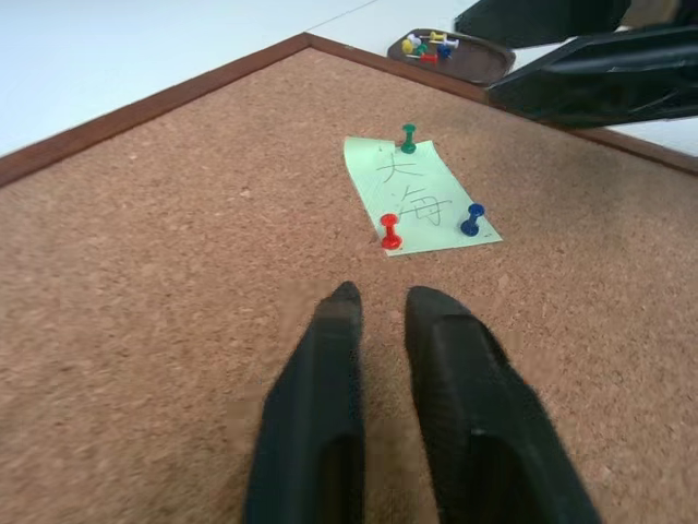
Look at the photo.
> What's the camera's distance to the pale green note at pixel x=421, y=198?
7.5 inches.
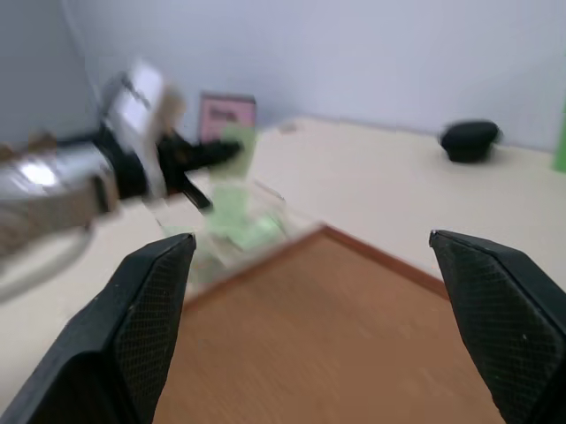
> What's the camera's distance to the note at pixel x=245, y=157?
14.6 inches.
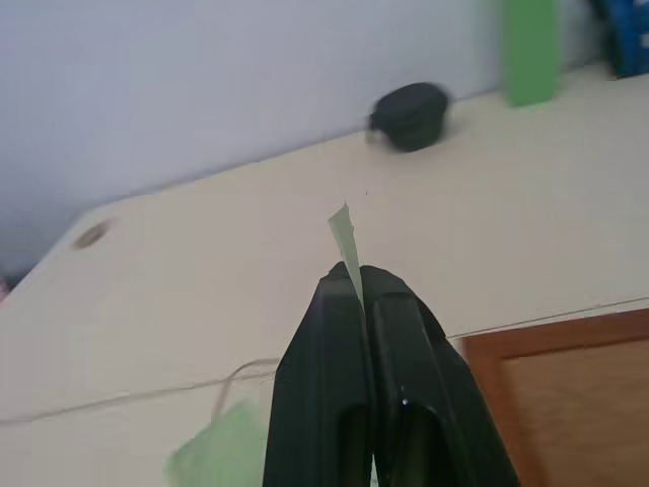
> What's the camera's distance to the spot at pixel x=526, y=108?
18.9 inches.
